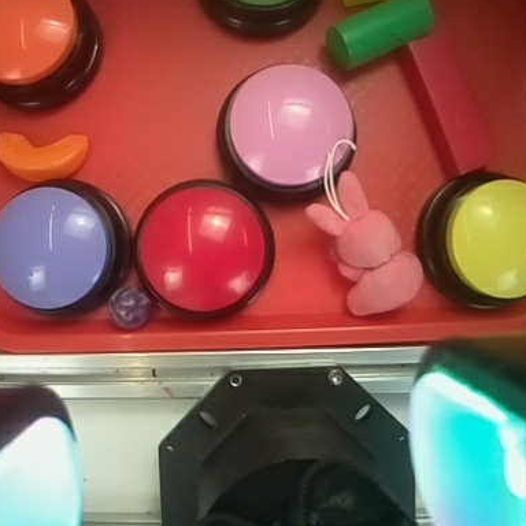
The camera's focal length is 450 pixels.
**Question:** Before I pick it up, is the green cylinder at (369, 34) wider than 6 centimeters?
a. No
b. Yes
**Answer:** a. No

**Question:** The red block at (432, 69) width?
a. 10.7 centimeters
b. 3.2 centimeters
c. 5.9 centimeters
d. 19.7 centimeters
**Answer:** b. 3.2 centimeters

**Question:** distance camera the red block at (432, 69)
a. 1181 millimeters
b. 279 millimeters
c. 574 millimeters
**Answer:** b. 279 millimeters

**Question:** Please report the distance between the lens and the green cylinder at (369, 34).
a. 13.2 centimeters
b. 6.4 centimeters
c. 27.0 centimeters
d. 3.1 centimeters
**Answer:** c. 27.0 centimeters

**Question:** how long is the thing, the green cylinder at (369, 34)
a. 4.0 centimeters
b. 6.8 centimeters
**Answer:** b. 6.8 centimeters

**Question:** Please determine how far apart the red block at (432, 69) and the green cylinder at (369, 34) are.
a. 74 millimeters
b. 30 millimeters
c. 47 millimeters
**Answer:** c. 47 millimeters

